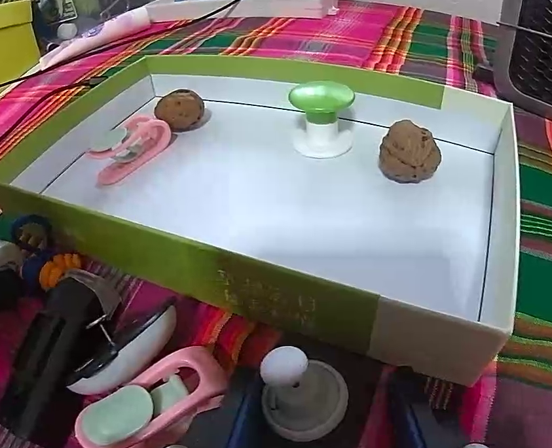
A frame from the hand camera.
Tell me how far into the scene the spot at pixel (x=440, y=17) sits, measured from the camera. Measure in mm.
The camera is 435 mm from the spot at pixel (x=440, y=17).
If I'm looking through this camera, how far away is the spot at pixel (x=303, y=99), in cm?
Its depth is about 19.4 cm.
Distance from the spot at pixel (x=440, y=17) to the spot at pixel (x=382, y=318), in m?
Around 0.474 m.
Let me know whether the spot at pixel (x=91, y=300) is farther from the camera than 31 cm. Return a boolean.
false
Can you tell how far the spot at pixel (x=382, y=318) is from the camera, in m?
About 0.107 m.
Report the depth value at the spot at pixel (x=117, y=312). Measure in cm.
Approximately 15.0 cm.
